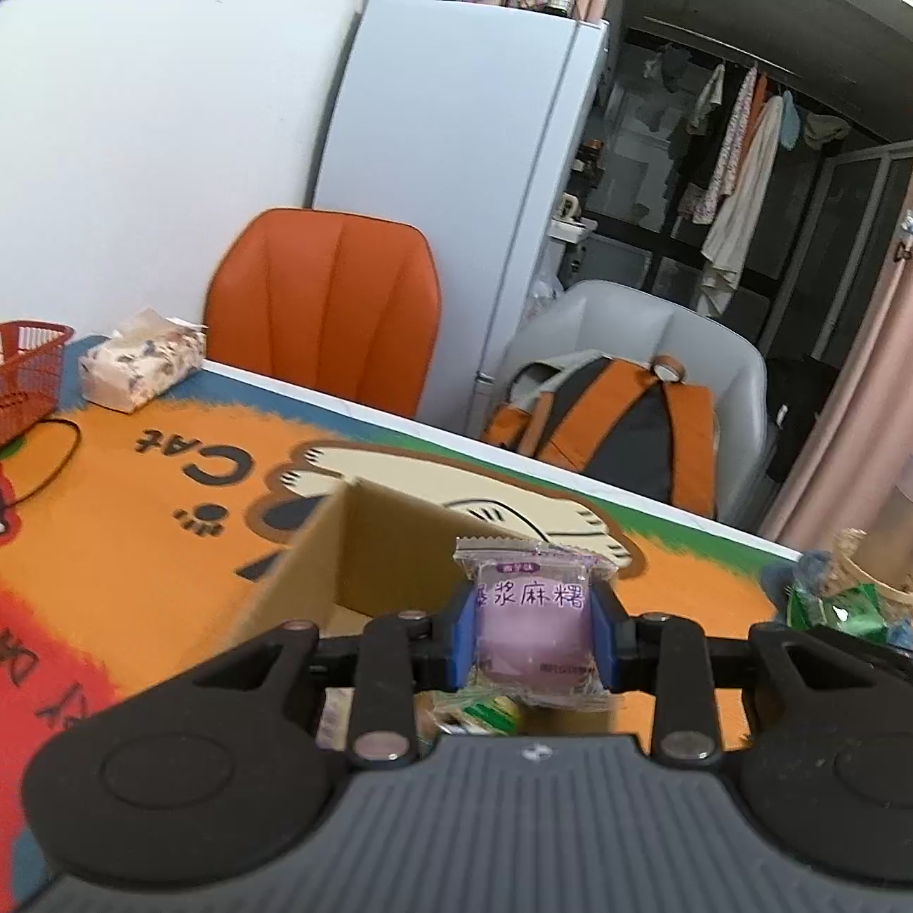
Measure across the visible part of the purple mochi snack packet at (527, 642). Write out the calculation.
True size: about 4.4 cm
Edge pixels: (525, 702), (532, 544)
Size in pixels = sqrt((532 - 525)^2 + (702 - 544)^2) = 158 px
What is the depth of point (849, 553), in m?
0.45
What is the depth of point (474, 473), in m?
0.52
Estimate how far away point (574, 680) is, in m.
0.13
